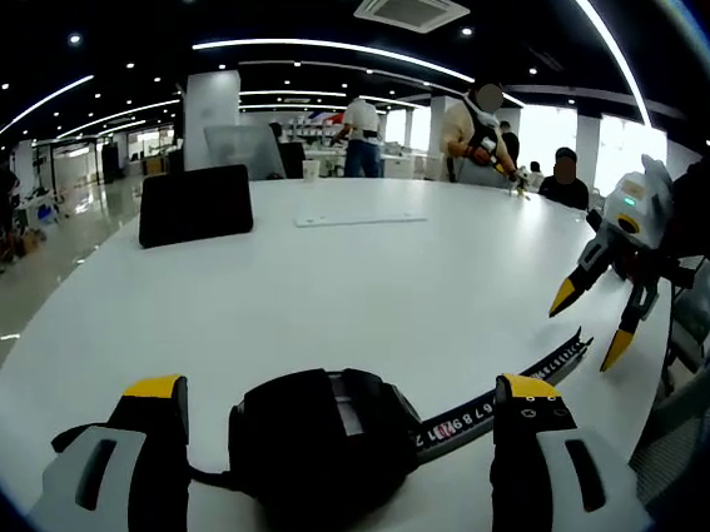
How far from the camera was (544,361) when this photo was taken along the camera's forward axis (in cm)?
19.3

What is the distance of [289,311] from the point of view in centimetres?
27.4

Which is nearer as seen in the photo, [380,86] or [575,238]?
[575,238]

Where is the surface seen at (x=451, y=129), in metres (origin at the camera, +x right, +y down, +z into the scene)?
(0.557, -0.774, 1.299)

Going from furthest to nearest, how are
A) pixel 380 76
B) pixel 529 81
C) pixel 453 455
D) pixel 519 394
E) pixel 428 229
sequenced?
pixel 380 76 → pixel 529 81 → pixel 428 229 → pixel 453 455 → pixel 519 394

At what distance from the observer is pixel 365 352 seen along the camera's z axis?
0.229 m

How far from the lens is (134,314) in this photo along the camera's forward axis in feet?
0.737

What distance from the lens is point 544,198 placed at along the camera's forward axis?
1.355 m

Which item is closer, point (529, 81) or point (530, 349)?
point (530, 349)

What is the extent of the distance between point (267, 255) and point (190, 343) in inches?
7.95

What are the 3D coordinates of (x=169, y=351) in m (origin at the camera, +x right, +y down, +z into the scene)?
(-0.172, 0.082, 0.194)

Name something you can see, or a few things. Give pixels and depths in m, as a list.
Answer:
- case (323, 434): 0.074 m

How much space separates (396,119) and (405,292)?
595.7cm

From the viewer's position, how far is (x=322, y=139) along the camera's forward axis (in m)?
4.878

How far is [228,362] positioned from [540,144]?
6188mm

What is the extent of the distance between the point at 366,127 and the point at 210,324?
104.93 inches

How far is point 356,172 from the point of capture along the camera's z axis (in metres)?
2.633

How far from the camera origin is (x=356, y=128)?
2467 millimetres
